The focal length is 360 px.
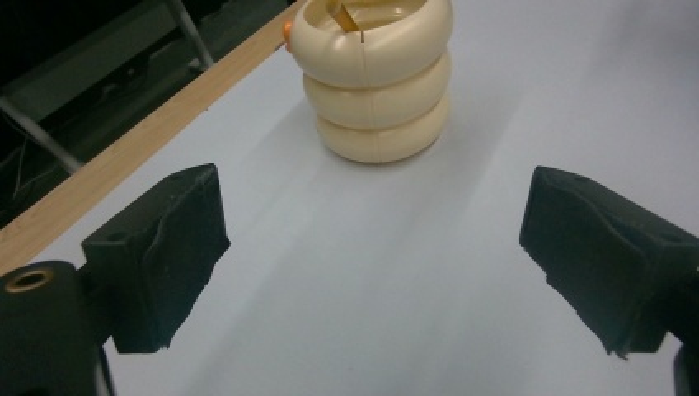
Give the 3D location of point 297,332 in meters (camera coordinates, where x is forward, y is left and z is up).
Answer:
(0.203, 0.030, -0.076)

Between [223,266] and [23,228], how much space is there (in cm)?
23.9

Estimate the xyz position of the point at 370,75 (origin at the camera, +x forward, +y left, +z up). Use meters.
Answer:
(0.203, -0.012, 0.070)

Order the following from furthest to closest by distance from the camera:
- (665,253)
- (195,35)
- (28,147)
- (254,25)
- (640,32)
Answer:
(254,25) → (195,35) → (28,147) → (640,32) → (665,253)

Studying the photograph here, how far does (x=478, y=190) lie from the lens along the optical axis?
240mm

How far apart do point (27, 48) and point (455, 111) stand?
5.586 feet

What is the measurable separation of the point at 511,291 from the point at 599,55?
0.237 m

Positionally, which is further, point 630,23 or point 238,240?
point 630,23

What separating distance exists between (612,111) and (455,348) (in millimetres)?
212

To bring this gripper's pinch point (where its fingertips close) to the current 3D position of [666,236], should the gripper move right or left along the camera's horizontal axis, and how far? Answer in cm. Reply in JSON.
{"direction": "right", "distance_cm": 5.2}

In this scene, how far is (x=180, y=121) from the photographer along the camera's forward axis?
1.306 feet

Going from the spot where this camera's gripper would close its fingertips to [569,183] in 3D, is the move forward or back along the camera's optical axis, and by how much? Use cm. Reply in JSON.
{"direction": "back", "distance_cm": 2.5}

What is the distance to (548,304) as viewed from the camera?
0.187 metres

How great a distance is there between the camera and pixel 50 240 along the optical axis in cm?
31.4

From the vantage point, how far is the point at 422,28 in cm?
19.8

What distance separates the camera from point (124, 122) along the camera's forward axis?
171.9 cm

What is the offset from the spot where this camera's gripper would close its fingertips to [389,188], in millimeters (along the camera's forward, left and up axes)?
(148, -24, 2)

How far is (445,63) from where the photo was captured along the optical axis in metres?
0.232

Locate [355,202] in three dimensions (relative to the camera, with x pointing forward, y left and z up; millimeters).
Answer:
(254, -4, -3)

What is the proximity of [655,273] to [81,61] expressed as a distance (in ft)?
6.020

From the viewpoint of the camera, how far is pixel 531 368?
0.559 feet

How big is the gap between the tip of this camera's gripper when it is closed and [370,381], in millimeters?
122

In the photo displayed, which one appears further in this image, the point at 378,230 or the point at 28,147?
the point at 28,147

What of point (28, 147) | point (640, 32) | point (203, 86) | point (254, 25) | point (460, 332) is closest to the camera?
point (460, 332)

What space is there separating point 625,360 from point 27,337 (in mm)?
216

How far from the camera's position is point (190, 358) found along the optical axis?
8.06 inches
